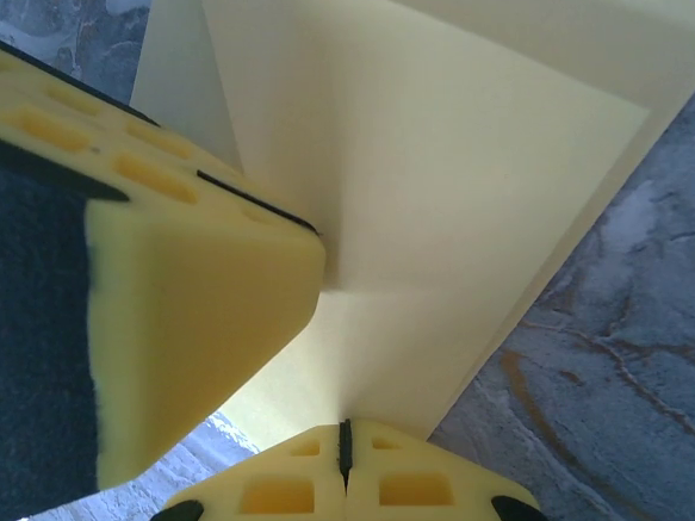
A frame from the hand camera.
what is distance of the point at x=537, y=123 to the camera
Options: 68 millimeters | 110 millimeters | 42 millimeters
68 millimeters
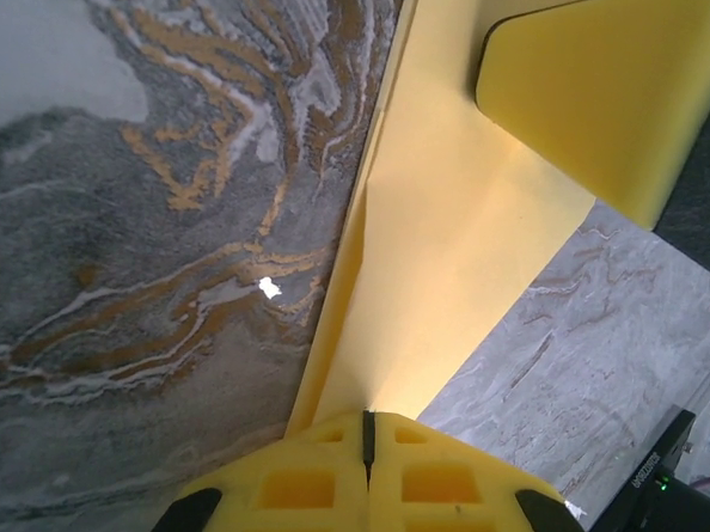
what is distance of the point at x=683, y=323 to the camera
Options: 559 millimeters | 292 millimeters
292 millimeters
